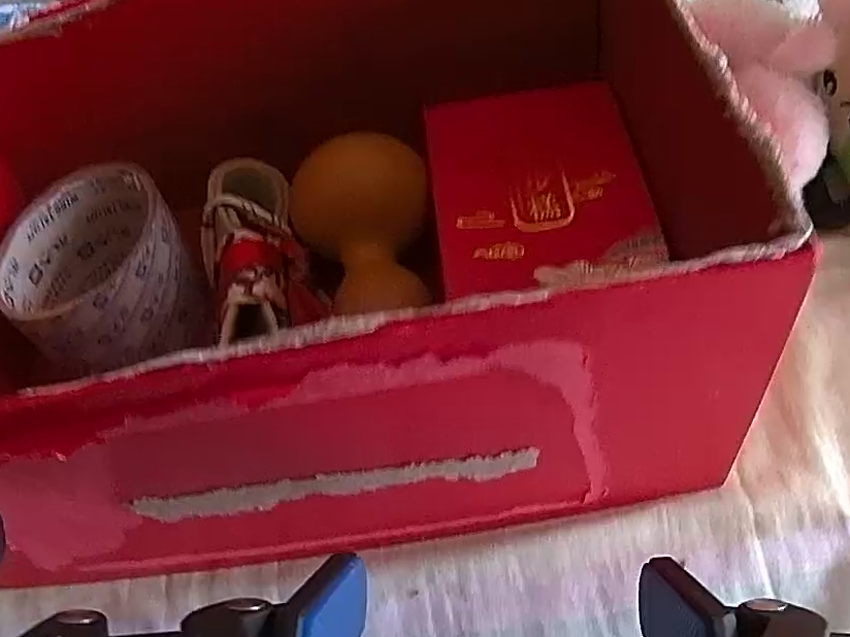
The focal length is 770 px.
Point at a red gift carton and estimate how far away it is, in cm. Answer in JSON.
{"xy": [536, 179], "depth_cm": 29.0}
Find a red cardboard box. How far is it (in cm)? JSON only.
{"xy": [536, 403], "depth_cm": 19.2}
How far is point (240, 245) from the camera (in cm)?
27.9
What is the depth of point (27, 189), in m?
0.321
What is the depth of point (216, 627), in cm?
8.6
